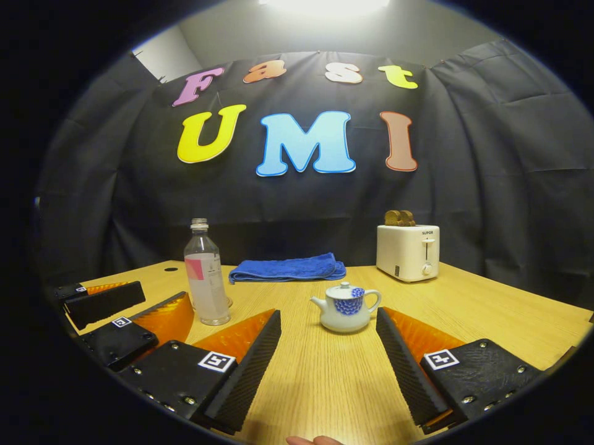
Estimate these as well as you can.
Q1. From the camera, how far is the spot at (313, 111)?
Options: 430 millimetres | 681 millimetres
A1. 681 millimetres

Q2. Less than 2000 millimetres from the camera: is that where the spot at (254, 115) is?
Options: Yes | No
A2. Yes

Q3. Find the distance between the spot at (304, 242) and the camera.
Options: 1137 millimetres | 688 millimetres
A3. 688 millimetres

Q4. Compute the depth of the spot at (461, 117) in camera coordinates.
Options: 354 millimetres | 838 millimetres | 230 millimetres | 544 millimetres
A4. 544 millimetres

Q5. How far does the spot at (318, 271) sit from the spot at (461, 117)?
Options: 371 millimetres | 605 millimetres | 986 millimetres
A5. 986 millimetres

Q6. Which is closest to the camera between the spot at (206, 157) and the spot at (318, 271)?
Options: the spot at (206, 157) | the spot at (318, 271)
A6. the spot at (318, 271)

Q7. Give me the depth of the spot at (354, 347).
Options: 100 millimetres | 213 millimetres | 146 millimetres
A7. 213 millimetres

